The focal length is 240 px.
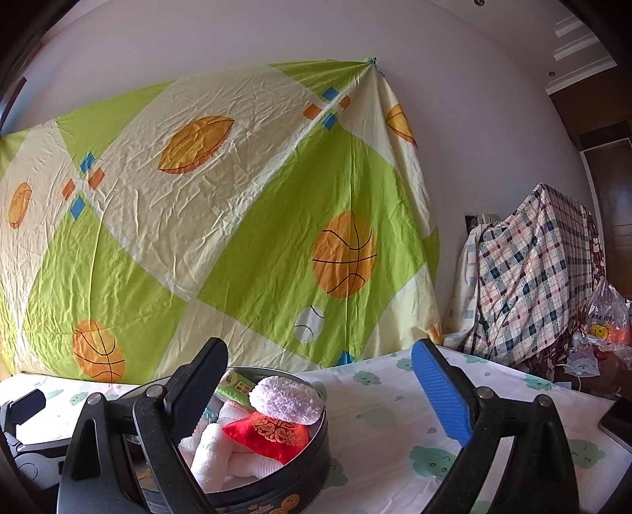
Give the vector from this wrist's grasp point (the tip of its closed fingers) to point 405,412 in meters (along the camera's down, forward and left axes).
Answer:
(0.150, 0.141, -0.115)

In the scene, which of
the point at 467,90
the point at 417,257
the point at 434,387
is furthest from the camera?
the point at 467,90

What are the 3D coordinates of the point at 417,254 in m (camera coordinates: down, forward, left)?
(-0.036, 0.468, -0.202)

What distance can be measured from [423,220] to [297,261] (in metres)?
0.284

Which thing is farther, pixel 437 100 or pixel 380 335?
pixel 437 100

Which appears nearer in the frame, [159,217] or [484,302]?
[159,217]

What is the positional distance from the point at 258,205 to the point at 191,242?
135mm

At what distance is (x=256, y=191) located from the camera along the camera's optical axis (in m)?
0.403

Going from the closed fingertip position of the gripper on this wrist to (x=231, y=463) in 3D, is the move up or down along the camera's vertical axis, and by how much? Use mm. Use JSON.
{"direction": "down", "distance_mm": 142}

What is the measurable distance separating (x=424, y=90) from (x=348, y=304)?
27.19 inches

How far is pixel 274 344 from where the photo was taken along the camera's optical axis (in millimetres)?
440

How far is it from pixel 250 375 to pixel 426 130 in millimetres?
709

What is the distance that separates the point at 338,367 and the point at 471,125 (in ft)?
2.847

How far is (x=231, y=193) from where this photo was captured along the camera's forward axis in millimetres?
398

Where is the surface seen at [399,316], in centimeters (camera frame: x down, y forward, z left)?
(9.4, 48.9, -17.2)

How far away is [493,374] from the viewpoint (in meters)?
0.293

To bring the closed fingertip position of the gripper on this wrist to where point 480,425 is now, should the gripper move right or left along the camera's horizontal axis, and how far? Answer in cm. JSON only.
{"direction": "right", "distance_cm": 4.8}

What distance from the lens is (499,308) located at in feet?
1.527

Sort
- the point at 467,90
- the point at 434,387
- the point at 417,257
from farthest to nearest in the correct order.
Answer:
the point at 467,90 → the point at 417,257 → the point at 434,387

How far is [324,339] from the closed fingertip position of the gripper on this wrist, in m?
0.343

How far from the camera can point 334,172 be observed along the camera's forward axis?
46.5 cm

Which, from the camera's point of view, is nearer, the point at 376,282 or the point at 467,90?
the point at 376,282

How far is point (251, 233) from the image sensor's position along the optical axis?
1.351ft

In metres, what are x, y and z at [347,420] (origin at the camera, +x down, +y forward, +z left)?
(0.196, 0.277, -0.038)

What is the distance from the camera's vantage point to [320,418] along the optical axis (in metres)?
0.197

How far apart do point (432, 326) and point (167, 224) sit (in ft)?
1.835

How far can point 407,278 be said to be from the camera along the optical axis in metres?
0.472
